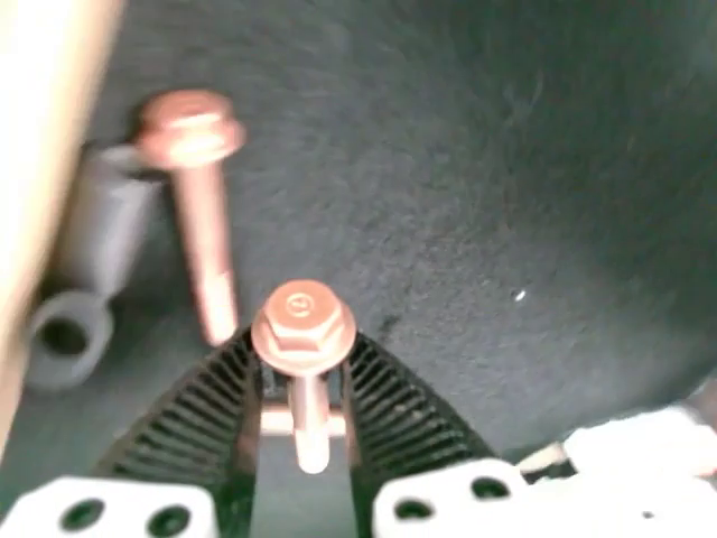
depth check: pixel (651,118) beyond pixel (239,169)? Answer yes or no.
yes

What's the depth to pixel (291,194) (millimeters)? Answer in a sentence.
That's 136 millimeters.

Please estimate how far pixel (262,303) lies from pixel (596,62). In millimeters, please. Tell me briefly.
Around 116 millimeters.

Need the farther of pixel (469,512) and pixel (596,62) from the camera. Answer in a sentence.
Pixel (596,62) is further away.

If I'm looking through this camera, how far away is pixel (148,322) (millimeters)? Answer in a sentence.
The depth is 150 millimeters.

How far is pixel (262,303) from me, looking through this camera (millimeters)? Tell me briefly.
Roughly 157 millimeters from the viewpoint.

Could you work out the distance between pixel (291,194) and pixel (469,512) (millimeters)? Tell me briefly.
Approximately 90 millimeters.

